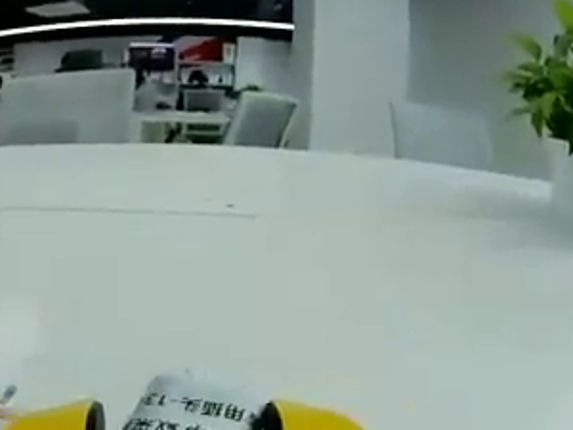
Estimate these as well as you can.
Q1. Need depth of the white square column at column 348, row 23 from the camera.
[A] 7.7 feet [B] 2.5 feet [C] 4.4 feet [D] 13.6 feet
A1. [A]

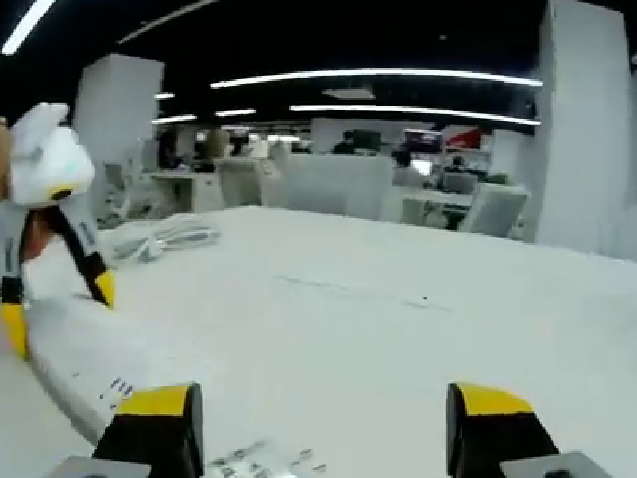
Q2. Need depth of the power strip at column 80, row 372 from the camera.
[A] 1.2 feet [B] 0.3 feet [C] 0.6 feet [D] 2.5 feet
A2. [C]

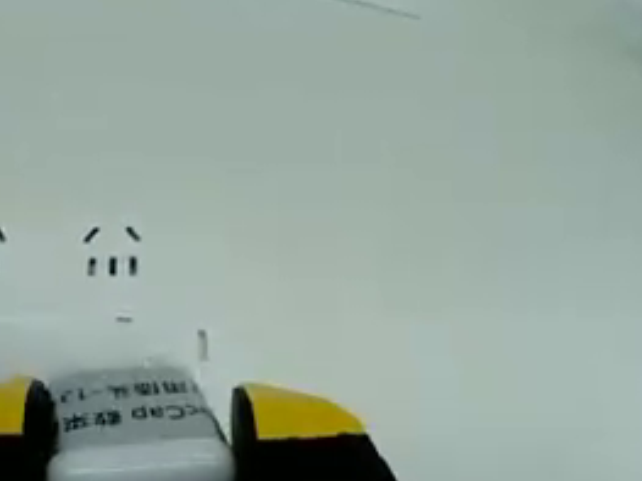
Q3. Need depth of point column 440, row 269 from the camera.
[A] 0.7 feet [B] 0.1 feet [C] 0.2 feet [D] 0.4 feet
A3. [A]

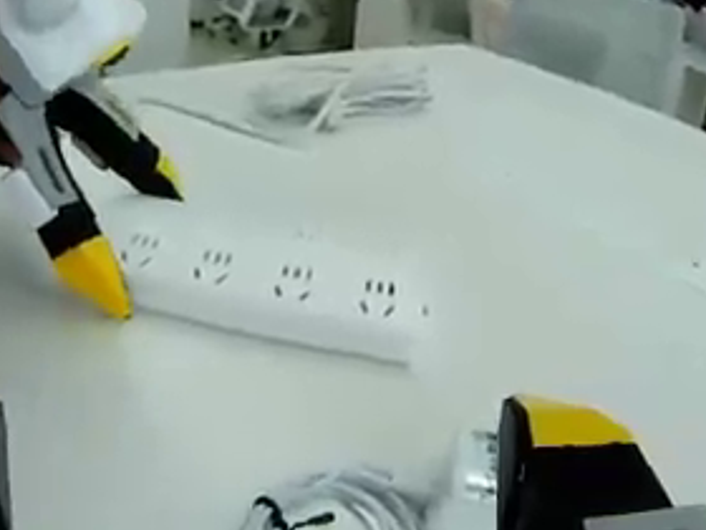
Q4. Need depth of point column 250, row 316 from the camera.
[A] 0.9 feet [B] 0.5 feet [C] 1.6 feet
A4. [A]

